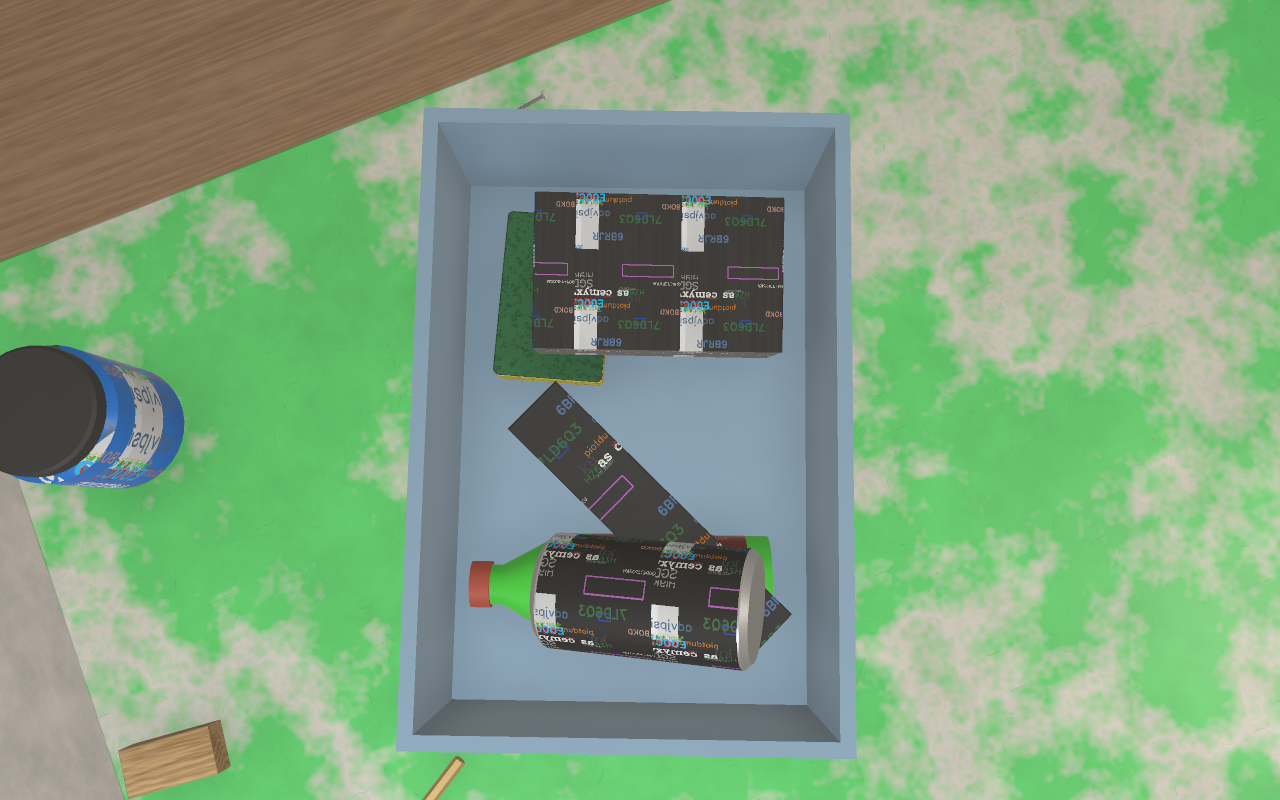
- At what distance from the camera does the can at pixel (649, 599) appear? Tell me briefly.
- Looks like 534 mm.
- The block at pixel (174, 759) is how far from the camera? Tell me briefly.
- The block at pixel (174, 759) sits about 662 mm away.
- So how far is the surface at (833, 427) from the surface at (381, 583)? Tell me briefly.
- Close to 329 mm.
